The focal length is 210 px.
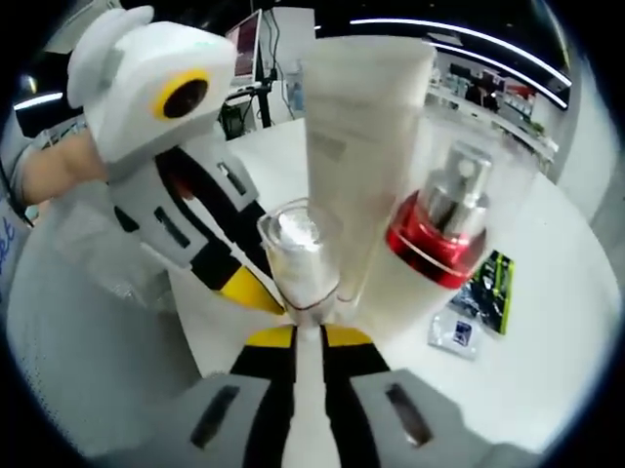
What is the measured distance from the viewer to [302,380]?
0.13 metres

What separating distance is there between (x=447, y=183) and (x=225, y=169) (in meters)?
0.12

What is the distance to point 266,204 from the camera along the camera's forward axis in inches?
10.93

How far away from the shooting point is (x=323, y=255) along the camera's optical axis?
7.7cm

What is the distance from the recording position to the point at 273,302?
0.12m

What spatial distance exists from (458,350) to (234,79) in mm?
806

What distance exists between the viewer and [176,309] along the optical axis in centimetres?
17.8

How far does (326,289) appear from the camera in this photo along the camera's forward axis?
93 millimetres

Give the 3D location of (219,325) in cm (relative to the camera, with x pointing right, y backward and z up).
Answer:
(-8.5, -16.4, -8.6)

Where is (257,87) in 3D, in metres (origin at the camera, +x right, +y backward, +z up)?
(-0.147, -0.449, 0.404)

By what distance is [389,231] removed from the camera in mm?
70

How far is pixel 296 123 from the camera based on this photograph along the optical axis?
530 millimetres

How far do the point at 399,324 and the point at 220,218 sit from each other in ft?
0.40

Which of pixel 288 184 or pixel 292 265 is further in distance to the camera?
pixel 288 184

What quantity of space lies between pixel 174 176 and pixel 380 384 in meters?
0.15

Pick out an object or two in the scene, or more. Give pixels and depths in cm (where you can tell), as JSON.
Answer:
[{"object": "small clear-capped bottle", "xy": [298, 258]}, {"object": "pump bottle", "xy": [444, 229], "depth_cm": 5.4}, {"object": "tube", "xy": [356, 136], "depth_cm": 6.6}, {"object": "tabletop", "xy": [547, 322]}]

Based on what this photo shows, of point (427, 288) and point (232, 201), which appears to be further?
point (232, 201)

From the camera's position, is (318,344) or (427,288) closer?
(427,288)
